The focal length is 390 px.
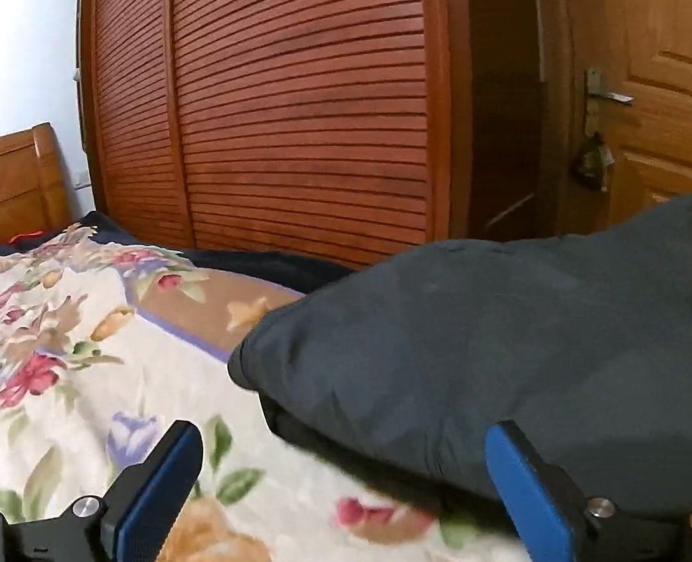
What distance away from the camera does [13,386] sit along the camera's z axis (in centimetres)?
42.0

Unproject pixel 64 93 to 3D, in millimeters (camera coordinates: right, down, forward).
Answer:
(-1243, -886, 1284)

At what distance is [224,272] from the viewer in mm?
623

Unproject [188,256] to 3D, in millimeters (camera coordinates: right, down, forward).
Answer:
(-319, -55, 755)

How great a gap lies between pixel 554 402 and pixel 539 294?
88 millimetres

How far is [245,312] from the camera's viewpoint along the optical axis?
1.707ft

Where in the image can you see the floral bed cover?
[3,380]

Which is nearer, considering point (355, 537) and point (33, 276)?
point (355, 537)

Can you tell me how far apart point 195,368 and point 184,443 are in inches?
15.40

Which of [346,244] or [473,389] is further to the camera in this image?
[346,244]

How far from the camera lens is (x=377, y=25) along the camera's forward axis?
18.45 inches

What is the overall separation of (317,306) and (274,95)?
49.1cm

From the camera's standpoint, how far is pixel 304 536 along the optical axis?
256 mm

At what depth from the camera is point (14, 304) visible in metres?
0.691

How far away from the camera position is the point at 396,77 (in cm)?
49.2

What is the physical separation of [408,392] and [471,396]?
1.52 inches

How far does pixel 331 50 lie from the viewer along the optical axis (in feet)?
1.738

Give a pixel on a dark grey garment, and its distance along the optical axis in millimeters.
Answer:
(513, 354), 215 millimeters

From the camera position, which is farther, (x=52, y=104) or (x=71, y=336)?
(x=52, y=104)
